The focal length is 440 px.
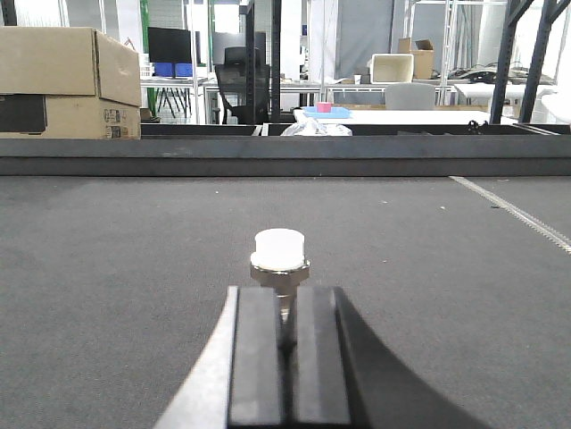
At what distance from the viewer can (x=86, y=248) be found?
577mm

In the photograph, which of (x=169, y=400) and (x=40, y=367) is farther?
(x=40, y=367)

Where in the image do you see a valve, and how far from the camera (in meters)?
(280, 255), 0.344 meters

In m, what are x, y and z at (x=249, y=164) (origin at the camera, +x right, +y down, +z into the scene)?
(-0.073, -0.073, 0.904)

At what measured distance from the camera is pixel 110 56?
0.918 m

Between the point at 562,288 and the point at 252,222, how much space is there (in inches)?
15.63

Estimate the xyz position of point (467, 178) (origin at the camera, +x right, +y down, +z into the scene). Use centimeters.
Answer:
(39.4, -4.6, 95.9)

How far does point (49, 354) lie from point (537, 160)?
3.261 feet

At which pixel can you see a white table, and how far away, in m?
[392, 116], 2.185 m

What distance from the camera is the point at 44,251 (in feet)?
1.862

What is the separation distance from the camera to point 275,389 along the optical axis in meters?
0.077

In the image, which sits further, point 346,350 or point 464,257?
point 464,257

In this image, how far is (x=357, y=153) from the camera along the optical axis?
945mm

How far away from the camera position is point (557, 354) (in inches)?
14.67

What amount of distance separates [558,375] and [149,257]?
436 millimetres

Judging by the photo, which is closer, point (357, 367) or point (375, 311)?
point (357, 367)

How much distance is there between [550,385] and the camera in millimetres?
336

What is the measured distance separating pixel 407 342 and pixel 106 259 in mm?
366

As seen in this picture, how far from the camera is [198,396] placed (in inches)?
3.04
